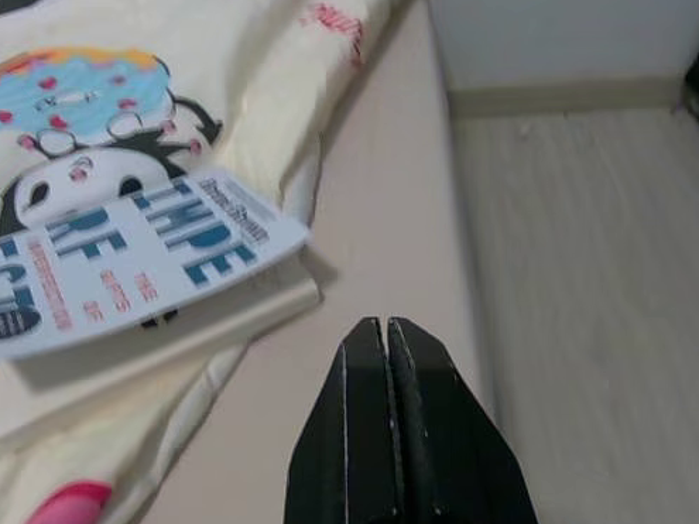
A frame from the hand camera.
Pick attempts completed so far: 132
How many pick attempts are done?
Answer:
132 pick attempts are done.
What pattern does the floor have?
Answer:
Pale wood grain
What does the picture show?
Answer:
A black gripper is over a pale bed-like surface, beside a book lying on cream fabric with a cartoon print.
So how far away from us is the point at (424, 58) in this picture?
Answer:
55.8 cm.
Give the depth of the point at (270, 326) relative to the camera.
Answer:
37.0 cm.
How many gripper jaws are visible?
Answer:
There are two gripper jaws visible.
